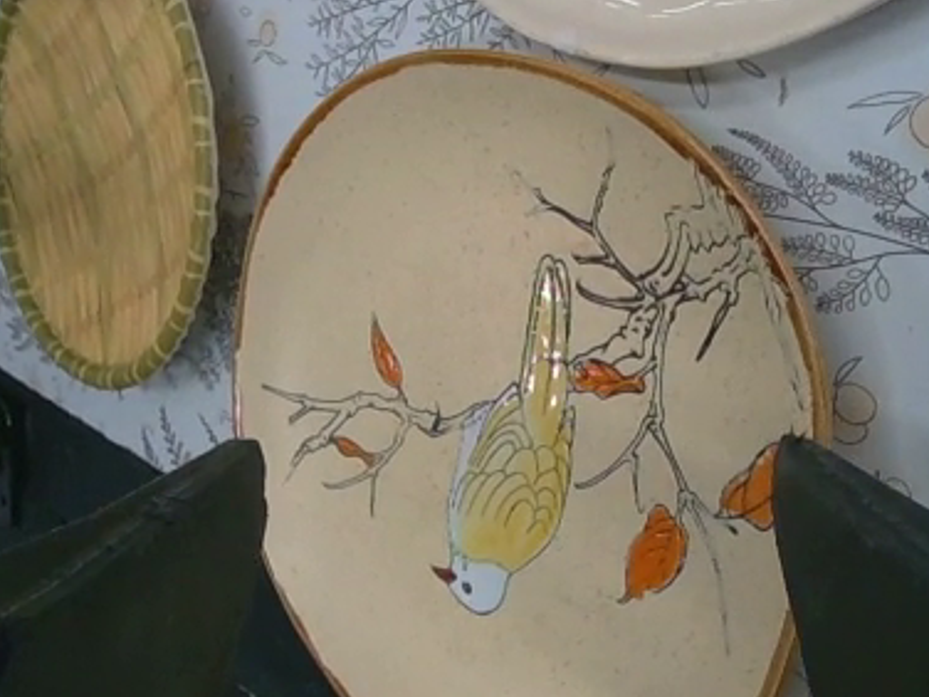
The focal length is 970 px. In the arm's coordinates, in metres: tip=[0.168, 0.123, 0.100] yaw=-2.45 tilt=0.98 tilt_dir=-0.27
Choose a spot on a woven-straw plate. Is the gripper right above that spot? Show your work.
Woven-straw plate: at (100, 159)
Where the gripper would land: (747, 390)
Error right in the picture ≈ -0.290 m
Error up in the picture ≈ 0.059 m
Picture right, in the arm's axes = (cos(yaw), sin(yaw)) = (cos(-2.45), sin(-2.45)) = (-0.770, -0.638)
Picture up, in the arm's axes = (-sin(yaw), cos(yaw)) = (0.638, -0.770)
Move = error right · picture right + error up · picture up = -0.290 · (-0.770, -0.638) + 0.059 · (0.638, -0.770) = (0.261, 0.140) m
Goal = tip + move = (0.168, 0.123) + (0.261, 0.140) = (0.429, 0.263) m
Length of the move = √(0.261² + 0.140²) = 0.296 m
Lined up (within 0.02 m)? 0.296 ≥ 0.02, so no
